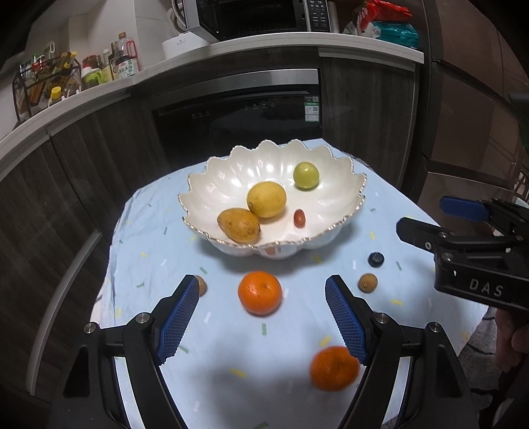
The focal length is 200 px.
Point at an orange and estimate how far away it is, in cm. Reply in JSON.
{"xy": [260, 292], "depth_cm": 19.4}
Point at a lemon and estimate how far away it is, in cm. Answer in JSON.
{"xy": [267, 197], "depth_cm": 28.2}
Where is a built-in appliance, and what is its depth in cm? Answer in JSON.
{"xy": [201, 119], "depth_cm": 60.2}
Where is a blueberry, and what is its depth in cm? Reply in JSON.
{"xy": [375, 259], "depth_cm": 22.8}
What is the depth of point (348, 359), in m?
0.133
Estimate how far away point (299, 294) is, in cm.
22.2
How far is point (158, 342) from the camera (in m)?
0.062
